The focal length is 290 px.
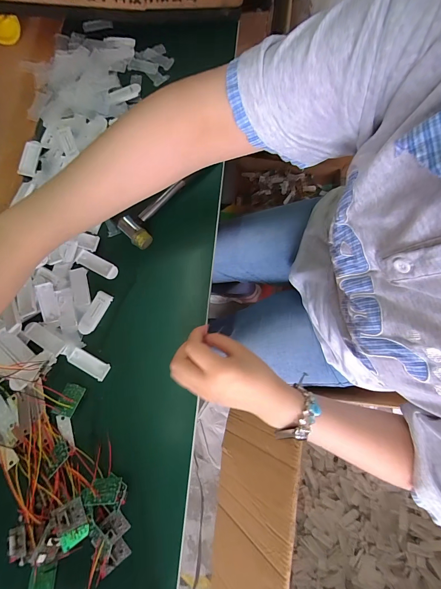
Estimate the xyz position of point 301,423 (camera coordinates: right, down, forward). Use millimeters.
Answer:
(84, 135, 301)

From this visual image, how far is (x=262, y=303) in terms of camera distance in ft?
2.110

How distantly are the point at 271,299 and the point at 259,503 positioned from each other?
43.6 cm

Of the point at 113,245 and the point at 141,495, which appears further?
the point at 113,245

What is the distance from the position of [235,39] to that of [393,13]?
1.383ft

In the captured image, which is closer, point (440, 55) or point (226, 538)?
point (440, 55)

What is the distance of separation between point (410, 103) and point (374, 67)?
35mm

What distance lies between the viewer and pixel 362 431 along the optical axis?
0.329 meters

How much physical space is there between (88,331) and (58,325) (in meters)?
0.039

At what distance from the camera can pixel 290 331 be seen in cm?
56.6

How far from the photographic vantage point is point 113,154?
25.9 centimetres

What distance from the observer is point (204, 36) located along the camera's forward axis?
471 millimetres

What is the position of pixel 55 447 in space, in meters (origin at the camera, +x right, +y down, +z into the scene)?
(-0.193, 0.179, 0.335)

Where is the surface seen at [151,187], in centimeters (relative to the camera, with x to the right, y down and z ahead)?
(-7.1, -11.1, 29.7)

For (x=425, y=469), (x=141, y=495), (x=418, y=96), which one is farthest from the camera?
(x=141, y=495)

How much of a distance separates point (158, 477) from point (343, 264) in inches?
12.94

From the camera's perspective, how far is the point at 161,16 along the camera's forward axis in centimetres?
44.1

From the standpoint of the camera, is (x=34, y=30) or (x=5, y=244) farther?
(x=34, y=30)

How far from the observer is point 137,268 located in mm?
391

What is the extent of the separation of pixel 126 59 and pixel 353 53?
0.406 meters

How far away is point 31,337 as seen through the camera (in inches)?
14.17

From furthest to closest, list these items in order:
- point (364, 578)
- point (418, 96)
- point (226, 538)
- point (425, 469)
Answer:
point (364, 578) → point (226, 538) → point (425, 469) → point (418, 96)

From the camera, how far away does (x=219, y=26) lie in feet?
1.524
